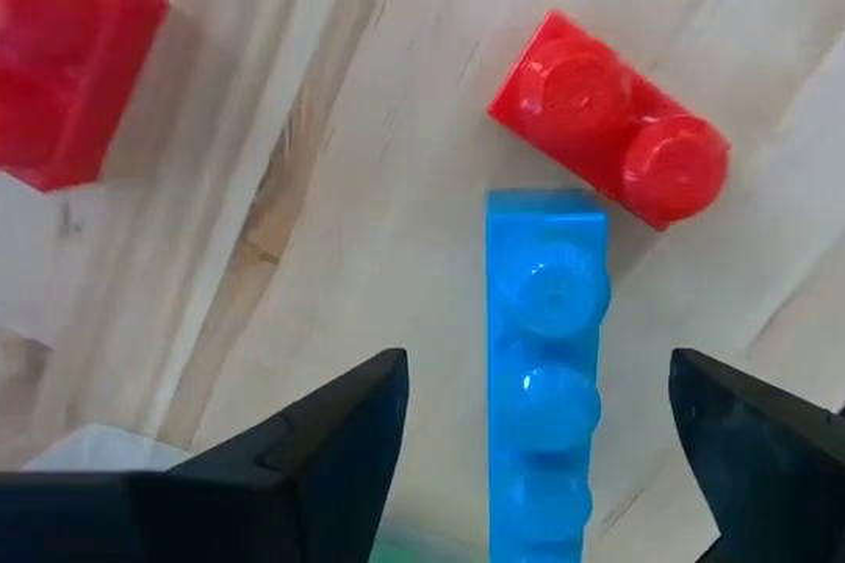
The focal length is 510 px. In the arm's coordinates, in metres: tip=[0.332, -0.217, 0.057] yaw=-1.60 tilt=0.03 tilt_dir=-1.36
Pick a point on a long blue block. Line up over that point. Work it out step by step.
Long blue block: pixel (545, 368)
Where the gripper would land: (537, 341)
Error right in the image ≈ 0.002 m
Error up in the image ≈ -0.007 m
Image right, in the arm's axes = (cos(yaw), sin(yaw)) = (cos(-1.60), sin(-1.60)) = (-0.029, -1.000)
Image up, in the arm's axes = (-sin(yaw), cos(yaw)) = (1.000, -0.029)
Move = error right · image right + error up · image up = 0.002 · (-0.029, -1.000) + (-0.007) · (1.000, -0.029) = (-0.007, -0.002) m
Target = tip + move = (0.332, -0.217) + (-0.007, -0.002) = (0.325, -0.219) m
Distance to move = √((-0.007)² + (-0.002)²) = 0.007 m
Lined up before the move (within 0.02 m)? 0.007 < 0.02, so yes
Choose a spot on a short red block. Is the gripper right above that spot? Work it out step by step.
Short red block: pixel (615, 119)
Where the gripper would land: (537, 341)
Error right in the image ≈ 0.020 m
Error up in the image ≈ 0.052 m
Image right, in the arm's axes = (cos(yaw), sin(yaw)) = (cos(-1.60), sin(-1.60)) = (-0.029, -1.000)
Image up, in the arm's axes = (-sin(yaw), cos(yaw)) = (1.000, -0.029)
Move = error right · image right + error up · image up = 0.020 · (-0.029, -1.000) + 0.052 · (1.000, -0.029) = (0.051, -0.022) m
Target = tip + move = (0.332, -0.217) + (0.051, -0.022) = (0.383, -0.239) m
Distance to move = √(0.051² + (-0.022)²) = 0.056 m
Lined up (within 0.02 m)? 0.056 ≥ 0.02, so no
